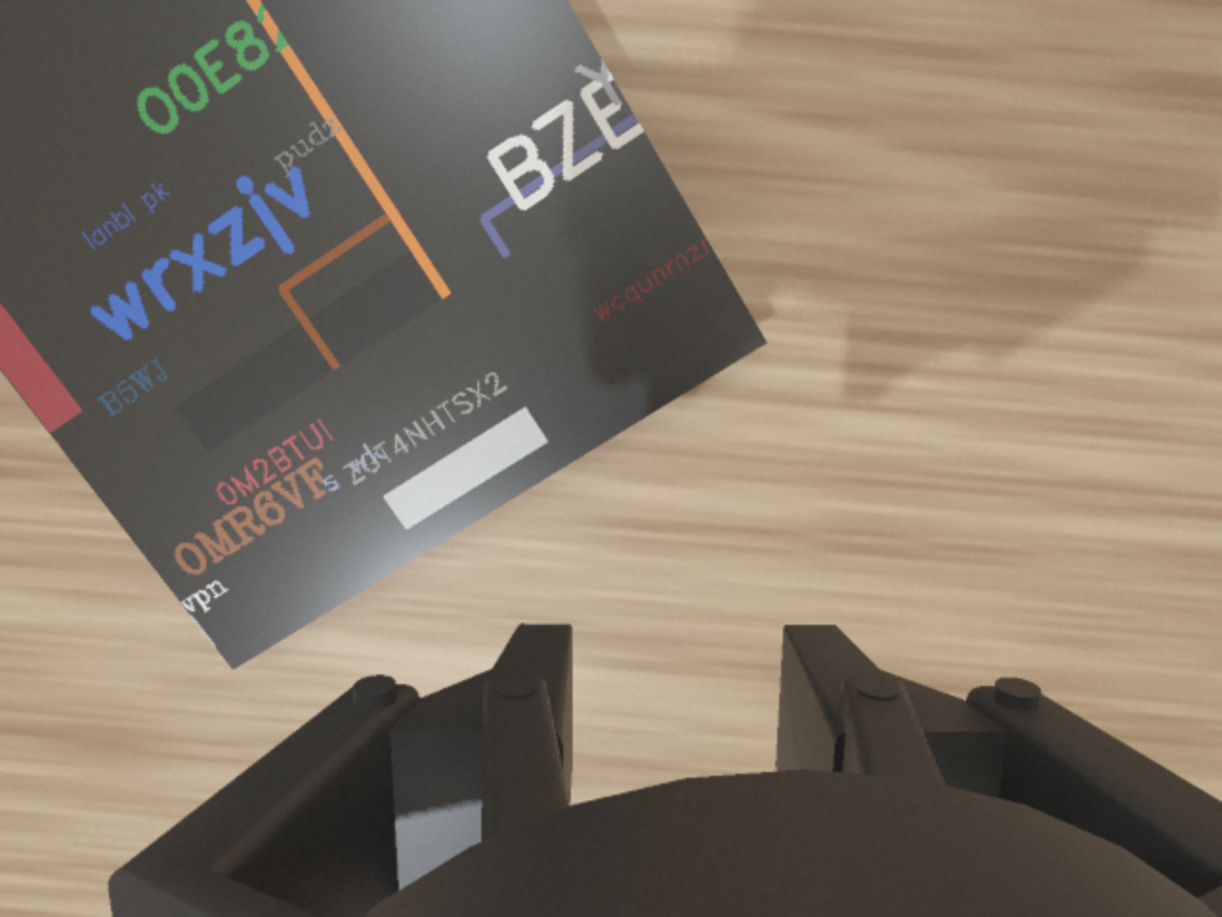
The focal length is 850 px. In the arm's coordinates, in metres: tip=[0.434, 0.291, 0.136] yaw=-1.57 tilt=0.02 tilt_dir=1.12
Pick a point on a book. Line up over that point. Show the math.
Book: at (333, 277)
Going straight down, the gripper lands at: (655, 528)
Offset right in the picture ≈ -0.066 m
Offset up in the picture ≈ 0.055 m
Picture right, in the arm's axes = (cos(yaw), sin(yaw)) = (cos(-1.57), sin(-1.57)) = (0.001, -1.000)
Picture up, in the arm's axes = (-sin(yaw), cos(yaw)) = (1.000, 0.001)
Move = offset right * picture right + offset up * picture up = -0.066 * (0.001, -1.000) + 0.055 * (1.000, 0.001) = (0.055, 0.066) m
Goal = tip + move = (0.434, 0.291) + (0.055, 0.066) = (0.489, 0.357) m
Length of the move = sqrt(0.055^2 + 0.066^2) = 0.086 m
Lined up to begin with (within 0.02 m)? 0.086 >= 0.02, so no
